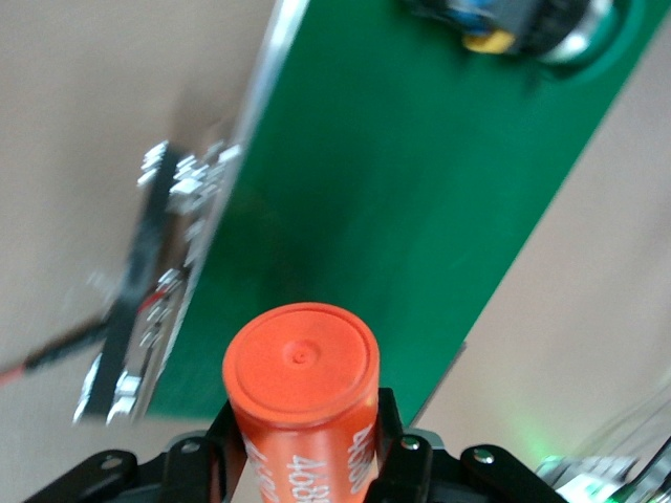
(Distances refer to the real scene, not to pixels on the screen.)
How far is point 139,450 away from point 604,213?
0.388m

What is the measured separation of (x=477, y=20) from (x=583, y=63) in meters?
0.057

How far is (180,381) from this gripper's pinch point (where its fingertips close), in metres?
0.064

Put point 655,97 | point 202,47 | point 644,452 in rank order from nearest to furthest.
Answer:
point 202,47
point 655,97
point 644,452

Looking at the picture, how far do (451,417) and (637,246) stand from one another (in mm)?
222

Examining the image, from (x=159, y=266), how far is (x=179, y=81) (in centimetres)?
8.7

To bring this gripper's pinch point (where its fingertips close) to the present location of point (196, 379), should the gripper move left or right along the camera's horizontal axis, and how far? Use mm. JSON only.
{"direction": "left", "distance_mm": 55}

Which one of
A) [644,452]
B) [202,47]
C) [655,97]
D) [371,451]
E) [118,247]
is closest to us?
[371,451]

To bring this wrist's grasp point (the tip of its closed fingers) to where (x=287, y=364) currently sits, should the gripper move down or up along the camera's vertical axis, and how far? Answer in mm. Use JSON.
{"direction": "up", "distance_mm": 31}

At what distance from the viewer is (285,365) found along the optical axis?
117 millimetres

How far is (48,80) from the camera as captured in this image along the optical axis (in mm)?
173

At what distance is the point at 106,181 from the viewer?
0.198 m

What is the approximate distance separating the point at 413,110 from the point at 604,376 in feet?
1.360

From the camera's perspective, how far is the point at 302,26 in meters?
0.133

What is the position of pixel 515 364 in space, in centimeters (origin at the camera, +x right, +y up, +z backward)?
(16.1, -9.9, -36.8)

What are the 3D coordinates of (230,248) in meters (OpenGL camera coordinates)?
(-0.043, 0.003, -0.160)

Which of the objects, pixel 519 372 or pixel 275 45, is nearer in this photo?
pixel 275 45

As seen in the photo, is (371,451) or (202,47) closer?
(371,451)

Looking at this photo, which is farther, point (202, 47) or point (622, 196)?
point (622, 196)

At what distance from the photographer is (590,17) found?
0.478 feet

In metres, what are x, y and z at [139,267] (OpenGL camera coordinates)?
(-0.085, -0.005, -0.172)

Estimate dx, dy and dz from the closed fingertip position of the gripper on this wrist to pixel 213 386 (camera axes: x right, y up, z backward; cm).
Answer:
(-4.9, 0.1, -2.7)

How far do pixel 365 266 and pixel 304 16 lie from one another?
0.101m

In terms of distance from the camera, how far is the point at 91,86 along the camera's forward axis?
0.179m

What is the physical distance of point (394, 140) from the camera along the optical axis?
0.160 m

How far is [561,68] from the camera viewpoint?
0.166m

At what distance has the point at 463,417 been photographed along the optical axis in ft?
1.251
